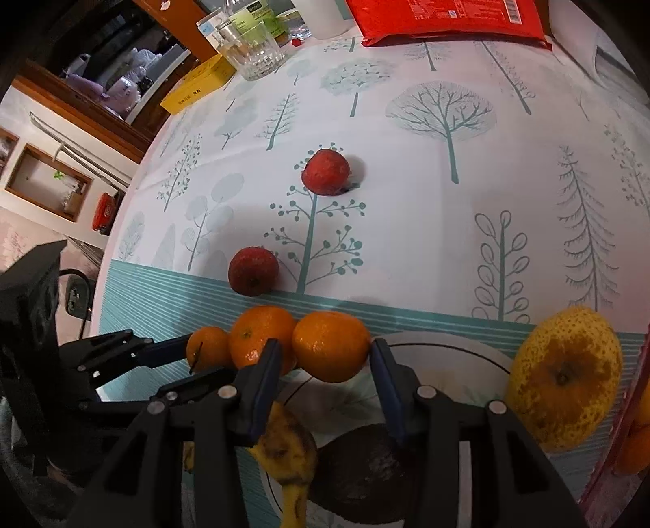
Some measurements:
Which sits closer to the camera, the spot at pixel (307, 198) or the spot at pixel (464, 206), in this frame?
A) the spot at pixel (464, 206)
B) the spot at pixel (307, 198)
A
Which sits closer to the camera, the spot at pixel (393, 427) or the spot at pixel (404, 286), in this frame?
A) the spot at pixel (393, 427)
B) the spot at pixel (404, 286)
A
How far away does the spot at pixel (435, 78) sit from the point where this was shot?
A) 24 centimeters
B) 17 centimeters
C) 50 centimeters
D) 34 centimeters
B
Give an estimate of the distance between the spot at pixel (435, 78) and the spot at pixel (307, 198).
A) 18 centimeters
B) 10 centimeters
A
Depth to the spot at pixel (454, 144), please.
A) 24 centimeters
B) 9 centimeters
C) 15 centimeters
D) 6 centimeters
C
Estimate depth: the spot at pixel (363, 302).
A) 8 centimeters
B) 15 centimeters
B
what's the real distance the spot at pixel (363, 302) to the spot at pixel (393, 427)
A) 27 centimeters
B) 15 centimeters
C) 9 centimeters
C
